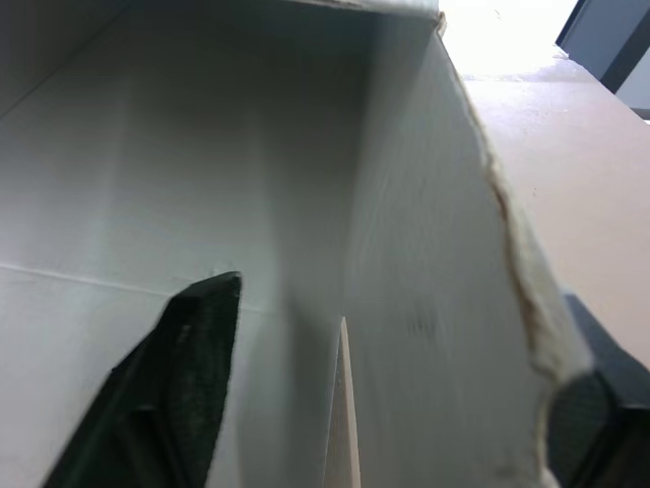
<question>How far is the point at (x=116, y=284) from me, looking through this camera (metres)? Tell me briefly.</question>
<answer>Looks like 0.123 m.</answer>
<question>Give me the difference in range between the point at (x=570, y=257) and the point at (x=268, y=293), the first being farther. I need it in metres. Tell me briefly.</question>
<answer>Looks like 0.029 m.</answer>
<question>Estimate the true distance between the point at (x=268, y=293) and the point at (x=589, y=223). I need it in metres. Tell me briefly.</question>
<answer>~0.144 m</answer>
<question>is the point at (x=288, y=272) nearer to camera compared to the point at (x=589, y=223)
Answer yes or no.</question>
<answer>yes</answer>
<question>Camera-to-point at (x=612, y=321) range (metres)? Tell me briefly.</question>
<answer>Close to 0.138 m.</answer>
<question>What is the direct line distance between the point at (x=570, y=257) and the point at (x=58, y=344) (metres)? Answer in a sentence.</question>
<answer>It's about 0.180 m.</answer>
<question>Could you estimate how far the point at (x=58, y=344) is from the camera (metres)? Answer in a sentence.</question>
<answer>I'd say 0.108 m.</answer>
